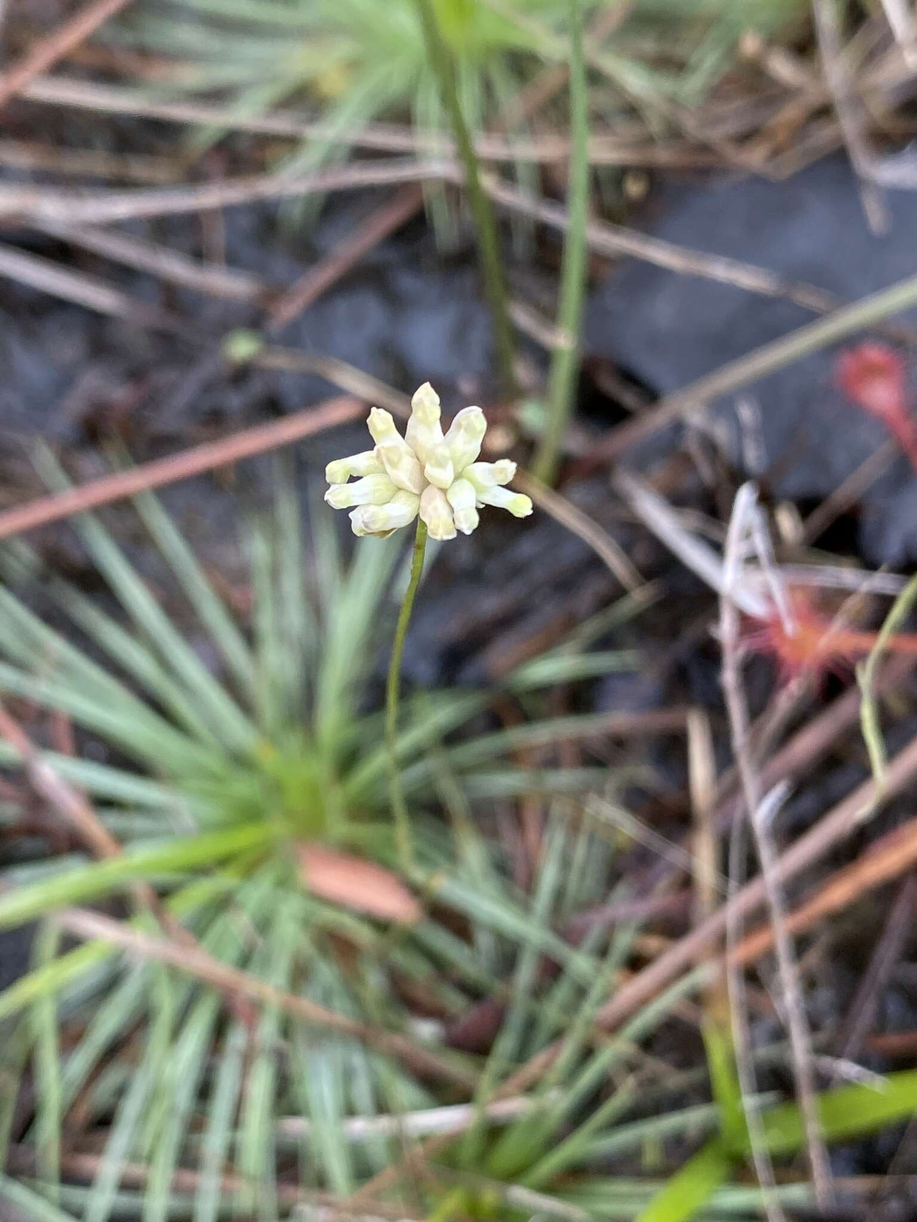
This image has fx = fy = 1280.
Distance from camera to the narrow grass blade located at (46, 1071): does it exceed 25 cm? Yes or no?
No
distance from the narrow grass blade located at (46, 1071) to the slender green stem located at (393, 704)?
5.8 cm
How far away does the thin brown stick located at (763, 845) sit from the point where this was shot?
9.9 cm
